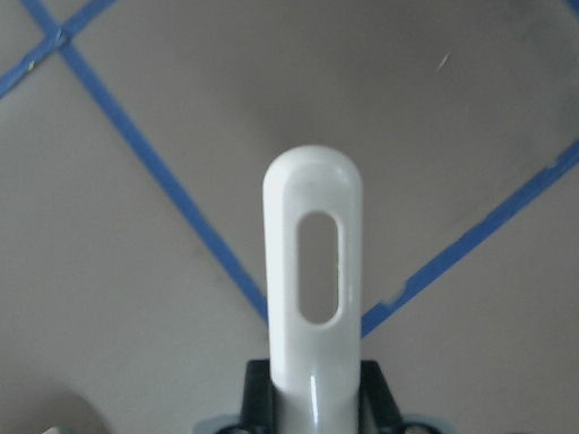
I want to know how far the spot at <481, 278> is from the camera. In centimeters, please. 30.2 centimeters.
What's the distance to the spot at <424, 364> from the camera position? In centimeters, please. 30.3 centimeters.
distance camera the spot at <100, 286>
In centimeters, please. 30.1 centimeters.
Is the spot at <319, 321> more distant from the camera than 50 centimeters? No.
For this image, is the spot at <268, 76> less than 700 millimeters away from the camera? Yes.
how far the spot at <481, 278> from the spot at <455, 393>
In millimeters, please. 67 millimeters.
